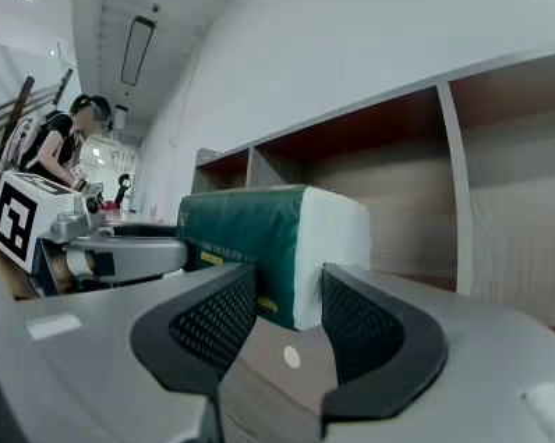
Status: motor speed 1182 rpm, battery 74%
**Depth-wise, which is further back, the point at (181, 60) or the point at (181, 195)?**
the point at (181, 60)

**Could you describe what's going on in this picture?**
A gripper with black, textured fingers is at a green and white package in front of a shelf unit with wooden-looking compartments. On the left there is a white block with a black square marker, and a person in dark clothing and a dark cap is in the background. A light fixture hangs from the ceiling above.

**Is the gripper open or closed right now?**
Partly open, with a gap between its fingers.

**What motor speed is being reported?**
1182 rpm

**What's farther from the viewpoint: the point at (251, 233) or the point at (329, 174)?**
the point at (329, 174)

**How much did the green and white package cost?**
I can't tell from the photo.

